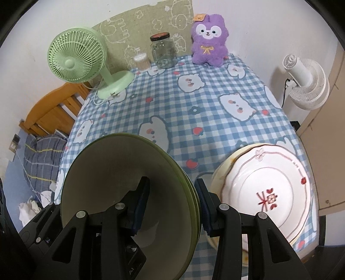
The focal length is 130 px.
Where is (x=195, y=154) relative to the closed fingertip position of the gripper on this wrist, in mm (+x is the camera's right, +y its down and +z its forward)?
(46, -24, 131)

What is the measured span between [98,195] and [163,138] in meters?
0.196

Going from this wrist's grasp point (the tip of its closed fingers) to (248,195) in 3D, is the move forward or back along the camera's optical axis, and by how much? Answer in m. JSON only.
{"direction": "forward", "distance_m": 0.047}

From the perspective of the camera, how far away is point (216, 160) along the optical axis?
0.244 metres

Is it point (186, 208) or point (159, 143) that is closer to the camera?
point (186, 208)

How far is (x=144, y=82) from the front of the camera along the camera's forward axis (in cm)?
42.4

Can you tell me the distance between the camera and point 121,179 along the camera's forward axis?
0.125 m

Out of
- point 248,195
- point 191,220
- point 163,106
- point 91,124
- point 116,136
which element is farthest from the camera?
point 91,124

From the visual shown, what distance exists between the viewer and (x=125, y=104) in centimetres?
38.3

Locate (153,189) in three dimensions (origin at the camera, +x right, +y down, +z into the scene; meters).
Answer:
(-0.017, 0.039, 0.119)

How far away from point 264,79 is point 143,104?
0.686m

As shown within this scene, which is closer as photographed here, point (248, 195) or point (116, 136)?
point (116, 136)

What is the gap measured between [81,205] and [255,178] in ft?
0.802

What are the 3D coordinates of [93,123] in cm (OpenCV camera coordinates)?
(-25.5, -7.9, 37.8)

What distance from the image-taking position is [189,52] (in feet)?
1.497

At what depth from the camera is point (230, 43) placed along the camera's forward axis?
399mm

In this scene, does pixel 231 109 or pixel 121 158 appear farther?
pixel 231 109

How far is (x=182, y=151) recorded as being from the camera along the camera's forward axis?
0.880 feet

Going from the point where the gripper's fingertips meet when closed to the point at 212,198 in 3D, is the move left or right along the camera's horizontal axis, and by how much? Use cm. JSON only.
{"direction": "right", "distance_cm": 2.8}

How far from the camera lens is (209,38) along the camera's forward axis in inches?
12.64

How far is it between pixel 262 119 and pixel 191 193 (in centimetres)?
29.9

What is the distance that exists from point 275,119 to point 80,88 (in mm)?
793

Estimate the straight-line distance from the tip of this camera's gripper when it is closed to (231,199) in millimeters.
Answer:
101

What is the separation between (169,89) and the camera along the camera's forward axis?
0.373 m

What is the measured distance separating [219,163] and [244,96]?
0.218 metres

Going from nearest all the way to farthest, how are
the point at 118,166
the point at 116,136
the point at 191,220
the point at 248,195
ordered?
the point at 191,220 → the point at 116,136 → the point at 118,166 → the point at 248,195

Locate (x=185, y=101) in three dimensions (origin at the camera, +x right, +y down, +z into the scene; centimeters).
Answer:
(3.7, -12.1, 33.4)
